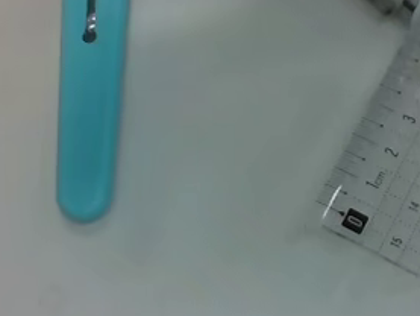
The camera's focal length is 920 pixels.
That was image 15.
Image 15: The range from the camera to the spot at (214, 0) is 10.3 in.
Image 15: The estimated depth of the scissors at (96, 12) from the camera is 10.0 in.
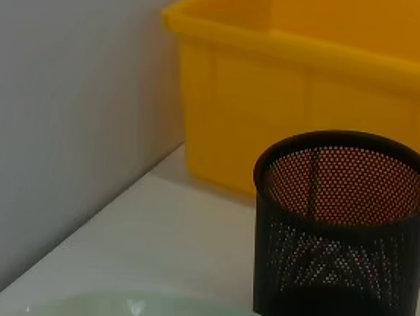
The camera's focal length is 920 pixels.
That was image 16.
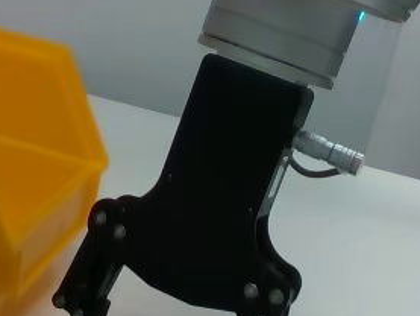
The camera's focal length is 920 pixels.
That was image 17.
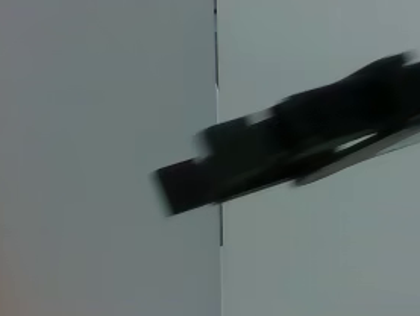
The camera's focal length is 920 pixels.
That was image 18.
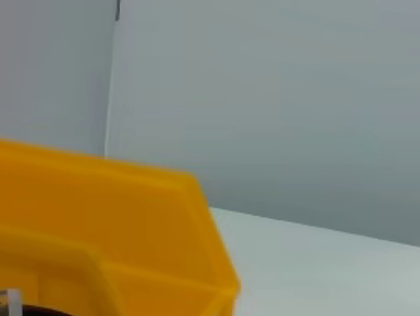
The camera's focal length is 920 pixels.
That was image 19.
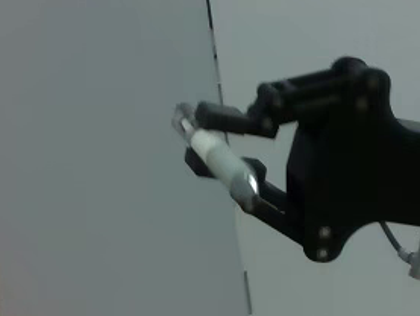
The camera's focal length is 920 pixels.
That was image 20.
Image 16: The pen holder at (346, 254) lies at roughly 15.7 in from the camera.
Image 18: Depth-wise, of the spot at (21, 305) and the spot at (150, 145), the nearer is the spot at (21, 305).
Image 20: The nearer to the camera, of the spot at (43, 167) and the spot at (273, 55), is the spot at (43, 167).
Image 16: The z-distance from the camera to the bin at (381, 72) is 19.2 in.
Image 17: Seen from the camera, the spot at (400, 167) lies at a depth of 101.0 in.
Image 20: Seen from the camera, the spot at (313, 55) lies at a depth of 35.6 in.
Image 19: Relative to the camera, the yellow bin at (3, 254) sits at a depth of 16.1 in.
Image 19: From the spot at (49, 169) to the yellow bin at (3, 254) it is 5.3 in.
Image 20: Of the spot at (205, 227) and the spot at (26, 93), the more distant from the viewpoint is the spot at (205, 227).
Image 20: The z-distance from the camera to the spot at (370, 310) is 35.4 in.
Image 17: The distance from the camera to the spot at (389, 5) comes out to 11.1 in.
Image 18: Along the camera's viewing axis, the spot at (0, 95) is 24.4 in out.
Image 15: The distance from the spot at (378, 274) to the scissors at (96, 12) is 4.1 in.
